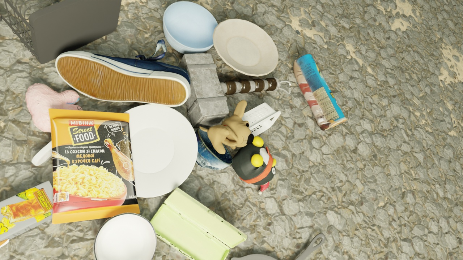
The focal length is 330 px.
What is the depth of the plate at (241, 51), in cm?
88.3
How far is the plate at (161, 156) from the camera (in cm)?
72.8
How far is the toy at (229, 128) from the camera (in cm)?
76.9
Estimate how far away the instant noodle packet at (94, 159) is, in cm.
66.0
